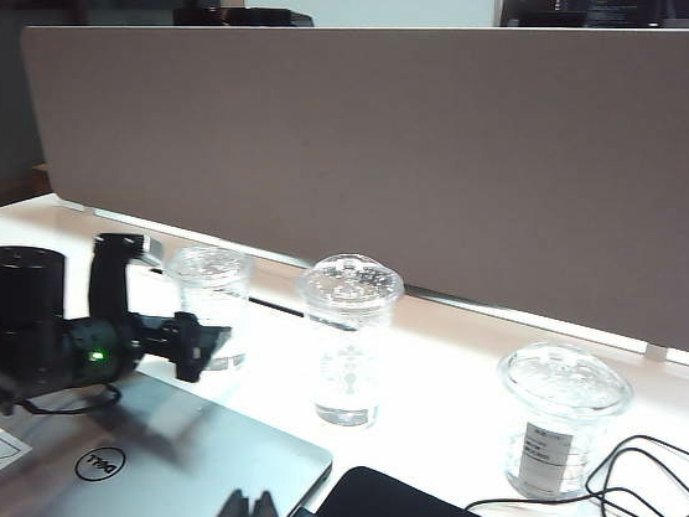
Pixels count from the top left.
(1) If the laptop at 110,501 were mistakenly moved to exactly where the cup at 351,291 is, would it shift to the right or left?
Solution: right
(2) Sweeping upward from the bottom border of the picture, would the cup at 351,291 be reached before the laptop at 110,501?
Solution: no
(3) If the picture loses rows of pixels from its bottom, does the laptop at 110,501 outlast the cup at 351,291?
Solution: no
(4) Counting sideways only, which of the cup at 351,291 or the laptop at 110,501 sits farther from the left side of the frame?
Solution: the cup
